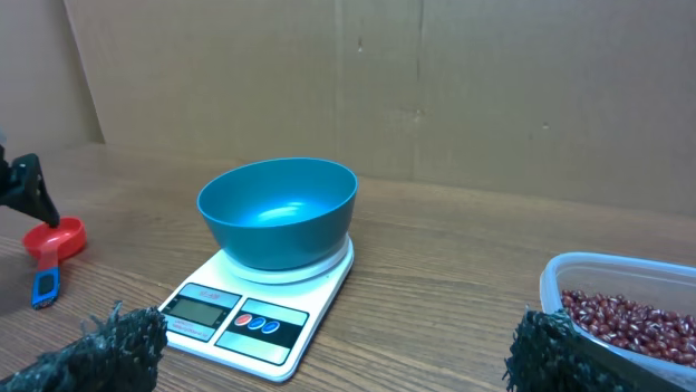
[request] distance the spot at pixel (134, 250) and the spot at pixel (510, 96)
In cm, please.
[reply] around 57.1 cm
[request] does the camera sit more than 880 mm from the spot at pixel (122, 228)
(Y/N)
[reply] N
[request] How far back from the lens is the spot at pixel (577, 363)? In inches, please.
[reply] around 2.8 in
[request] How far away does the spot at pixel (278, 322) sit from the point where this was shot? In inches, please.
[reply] around 12.6 in
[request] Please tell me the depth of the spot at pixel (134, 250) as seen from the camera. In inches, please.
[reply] around 18.5 in
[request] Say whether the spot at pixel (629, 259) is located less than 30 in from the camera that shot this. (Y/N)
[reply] Y
